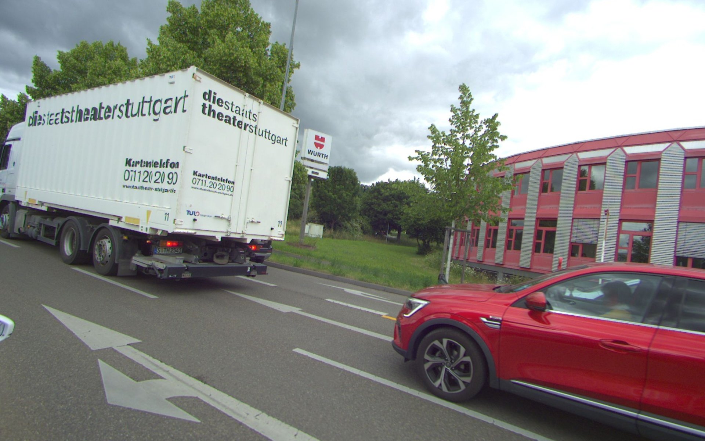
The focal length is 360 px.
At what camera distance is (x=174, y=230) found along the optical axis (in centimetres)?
578

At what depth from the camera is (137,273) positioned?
24.0 feet

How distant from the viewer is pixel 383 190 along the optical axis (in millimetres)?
58109

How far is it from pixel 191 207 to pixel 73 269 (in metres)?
3.54

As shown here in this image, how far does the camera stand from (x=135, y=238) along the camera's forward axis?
7.15m

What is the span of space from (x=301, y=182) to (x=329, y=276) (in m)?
8.96

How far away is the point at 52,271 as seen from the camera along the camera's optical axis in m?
6.99

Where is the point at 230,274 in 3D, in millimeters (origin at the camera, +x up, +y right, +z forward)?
(-821, -2396, 7043)

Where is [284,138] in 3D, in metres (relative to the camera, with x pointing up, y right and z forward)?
(1.86, -1.47, 7.61)

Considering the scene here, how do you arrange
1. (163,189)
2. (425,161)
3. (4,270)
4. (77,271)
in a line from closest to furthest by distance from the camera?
(163,189) → (4,270) → (77,271) → (425,161)

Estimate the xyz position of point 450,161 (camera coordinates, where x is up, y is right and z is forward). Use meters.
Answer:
(2.12, 3.08, 11.55)

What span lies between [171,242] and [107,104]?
3293 millimetres

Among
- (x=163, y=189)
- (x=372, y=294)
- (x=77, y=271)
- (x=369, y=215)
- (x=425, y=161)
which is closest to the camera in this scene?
(x=163, y=189)

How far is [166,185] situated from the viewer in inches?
234

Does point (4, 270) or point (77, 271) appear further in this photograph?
point (77, 271)

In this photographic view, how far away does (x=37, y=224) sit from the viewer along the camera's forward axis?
30.0 ft

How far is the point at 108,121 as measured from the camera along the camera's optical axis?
720 centimetres

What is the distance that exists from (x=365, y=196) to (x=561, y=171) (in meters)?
40.6

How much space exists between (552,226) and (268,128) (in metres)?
22.0

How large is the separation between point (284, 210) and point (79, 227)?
14.0 ft

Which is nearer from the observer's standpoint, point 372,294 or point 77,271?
point 77,271

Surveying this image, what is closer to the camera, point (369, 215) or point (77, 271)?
point (77, 271)

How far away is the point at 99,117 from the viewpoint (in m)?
7.28
